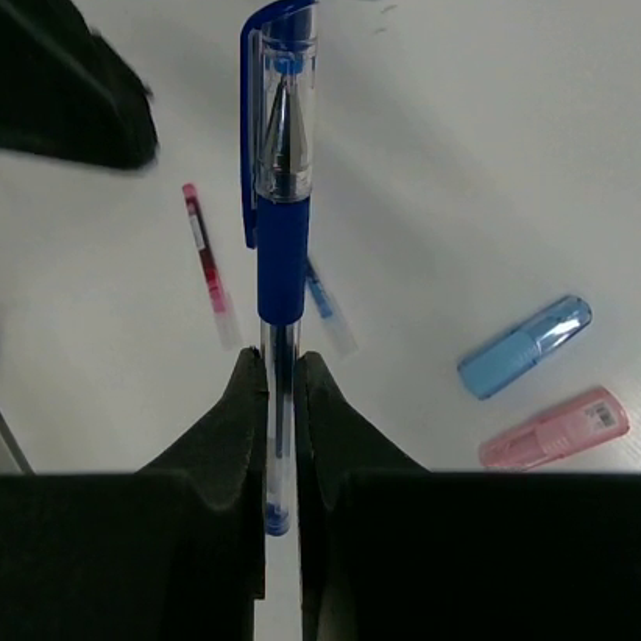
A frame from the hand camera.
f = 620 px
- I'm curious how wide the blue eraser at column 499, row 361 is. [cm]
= 2.4
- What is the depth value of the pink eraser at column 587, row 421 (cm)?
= 34.2
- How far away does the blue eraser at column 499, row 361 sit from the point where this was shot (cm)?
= 36.8
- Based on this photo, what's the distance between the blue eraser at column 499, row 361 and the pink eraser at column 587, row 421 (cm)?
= 5.7
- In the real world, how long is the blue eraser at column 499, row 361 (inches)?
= 3.4
